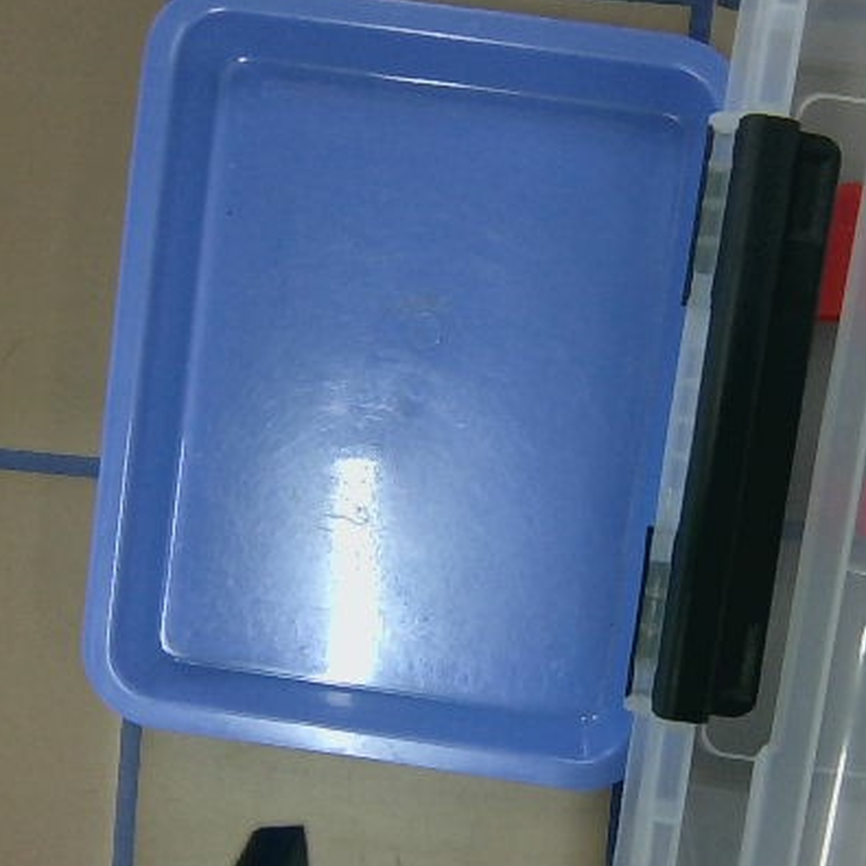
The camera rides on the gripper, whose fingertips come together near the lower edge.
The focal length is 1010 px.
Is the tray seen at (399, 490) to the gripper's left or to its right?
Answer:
left
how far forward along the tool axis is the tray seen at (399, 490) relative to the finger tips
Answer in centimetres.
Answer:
approximately 31.8 cm
